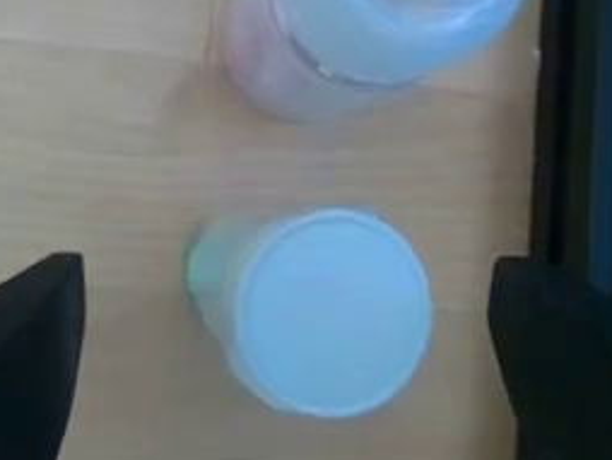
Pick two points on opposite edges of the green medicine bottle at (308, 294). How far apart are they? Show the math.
True size ~ 2.5 cm
Edge pixels: (301, 212), (320, 416)
Apparent size = sqrt((320 - 301)**2 + (416 - 212)**2) = 205 px
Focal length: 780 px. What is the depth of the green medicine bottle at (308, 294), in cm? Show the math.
Distance from the camera = focal length * true size / apparent size = 780 * 2.5 / 205 = 9.5 cm
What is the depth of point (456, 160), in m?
0.17
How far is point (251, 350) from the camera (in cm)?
9.3
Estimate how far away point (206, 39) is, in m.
0.16
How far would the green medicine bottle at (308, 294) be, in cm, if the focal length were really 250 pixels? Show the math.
Distance from the camera = focal length * true size / apparent size = 250 * 2.5 / 205 = 3.0 cm
